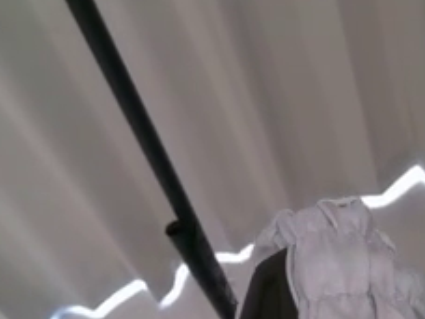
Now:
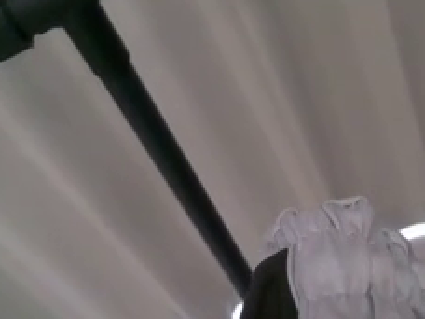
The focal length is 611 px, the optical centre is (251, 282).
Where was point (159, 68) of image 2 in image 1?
[116, 11]
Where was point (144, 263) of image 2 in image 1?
[93, 207]
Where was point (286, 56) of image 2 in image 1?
[236, 14]
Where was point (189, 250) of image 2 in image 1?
[137, 200]
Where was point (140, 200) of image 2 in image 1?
[93, 143]
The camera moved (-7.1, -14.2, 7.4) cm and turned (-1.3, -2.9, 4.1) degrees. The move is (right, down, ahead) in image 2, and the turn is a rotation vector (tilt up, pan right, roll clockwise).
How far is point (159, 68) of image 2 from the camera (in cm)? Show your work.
Match in image 1: (116, 11)
Lens distortion: small
Without the rotation = (116, 11) rotated by (1.3, 2.9, -4.1) degrees = (127, 7)
Disparity in y = 7 − 68 = -61 px
Pixels from centre = 7 − 282 = -275 px
Depth = (focal length × move down − pixels from centre × move ahead) / disparity = (611 × (-14.2) − (-275) × 7.4) / (-61) = (-8676.2 − (-2035)) / (-61) = -6641.2 / (-61) = 108.9 cm
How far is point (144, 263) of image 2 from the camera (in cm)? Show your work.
Match in image 1: (93, 207)
Lens distortion: small
Without the rotation = (93, 207) rotated by (1.3, 2.9, -4.1) degrees = (120, 204)
Disparity in y = 204 − 263 = -59 px
Pixels from centre = 204 − 282 = -78 px
Depth = (focal length × move down − pixels from centre × move ahead) / disparity = (611 × (-14.2) − (-78) × 7.4) / (-59) = (-8676.2 − (-577.2)) / (-59) = -8099 / (-59) = 137.3 cm
